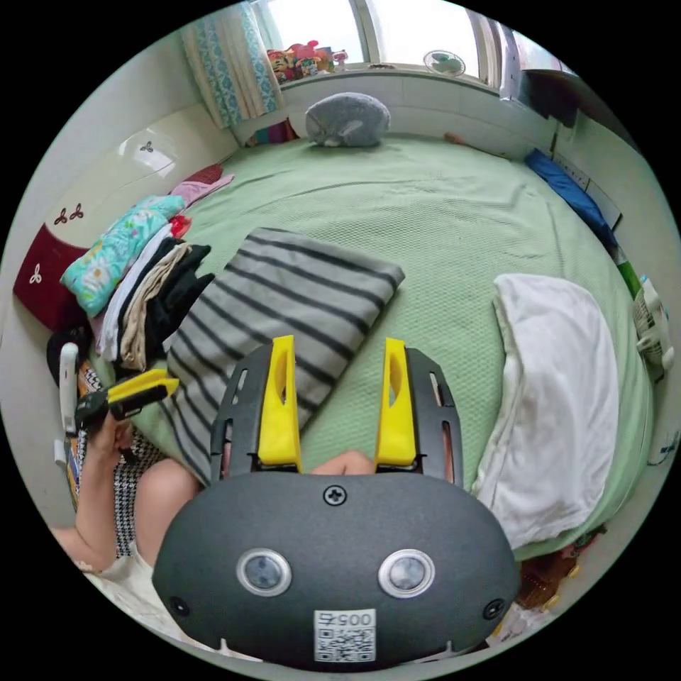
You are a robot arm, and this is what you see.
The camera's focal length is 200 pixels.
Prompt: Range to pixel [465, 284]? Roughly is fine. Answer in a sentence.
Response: The distance between the lens and pixel [465, 284] is 24 centimeters.

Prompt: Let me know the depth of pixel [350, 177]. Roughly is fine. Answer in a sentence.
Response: The camera is separated from pixel [350, 177] by 44 centimeters.

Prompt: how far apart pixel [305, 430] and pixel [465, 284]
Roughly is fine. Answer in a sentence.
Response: Pixel [305, 430] and pixel [465, 284] sit about 29 centimeters from each other.

